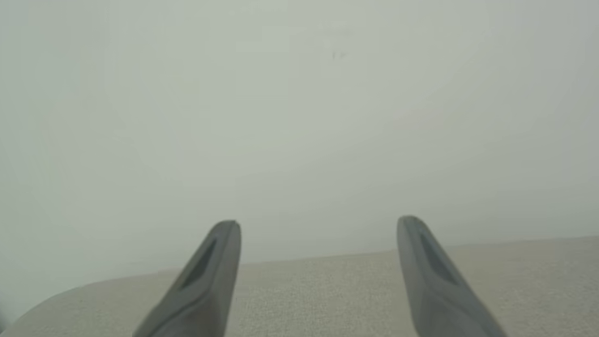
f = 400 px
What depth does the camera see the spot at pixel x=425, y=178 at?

About 664 millimeters.

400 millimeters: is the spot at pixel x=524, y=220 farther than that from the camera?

Yes.

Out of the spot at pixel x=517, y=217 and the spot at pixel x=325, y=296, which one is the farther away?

The spot at pixel x=517, y=217.

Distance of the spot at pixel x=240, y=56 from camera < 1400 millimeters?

Yes.

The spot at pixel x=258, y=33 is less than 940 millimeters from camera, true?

Yes.

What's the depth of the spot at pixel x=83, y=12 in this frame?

About 603 millimeters.

